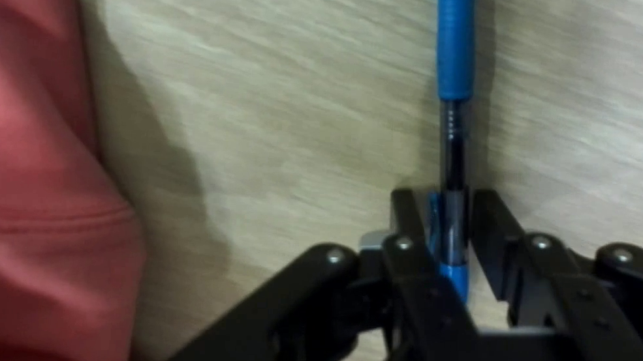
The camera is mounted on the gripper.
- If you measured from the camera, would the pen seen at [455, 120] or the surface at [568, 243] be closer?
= pen seen at [455, 120]
